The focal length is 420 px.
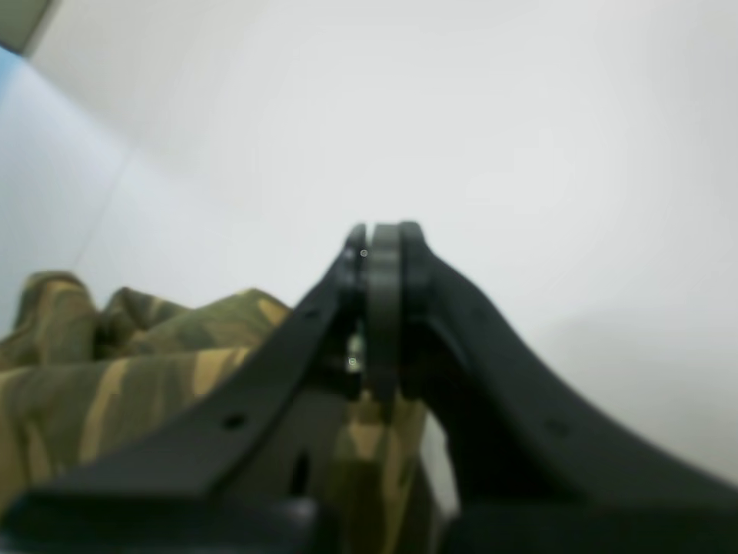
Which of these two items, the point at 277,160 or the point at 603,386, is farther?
the point at 277,160

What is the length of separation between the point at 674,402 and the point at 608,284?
46mm

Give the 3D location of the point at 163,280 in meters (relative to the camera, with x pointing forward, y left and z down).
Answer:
(0.279, 0.132, 0.002)

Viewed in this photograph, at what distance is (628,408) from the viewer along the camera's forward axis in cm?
14.4

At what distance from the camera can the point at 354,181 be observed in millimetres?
228

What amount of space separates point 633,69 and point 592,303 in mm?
104

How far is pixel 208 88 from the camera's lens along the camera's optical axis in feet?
1.015

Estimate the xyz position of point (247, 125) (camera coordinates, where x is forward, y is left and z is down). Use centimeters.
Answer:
(28.0, 7.9, -9.9)

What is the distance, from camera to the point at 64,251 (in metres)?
0.344

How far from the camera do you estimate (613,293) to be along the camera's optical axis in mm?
156

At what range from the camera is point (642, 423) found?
0.141 metres

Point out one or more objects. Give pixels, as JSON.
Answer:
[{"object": "shirt", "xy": [92, 377]}]

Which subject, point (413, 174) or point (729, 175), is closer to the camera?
point (729, 175)

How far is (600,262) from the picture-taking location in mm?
161

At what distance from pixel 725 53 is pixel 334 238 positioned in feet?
0.611

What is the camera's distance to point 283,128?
0.263 metres

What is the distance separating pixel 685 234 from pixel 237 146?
25.0 cm
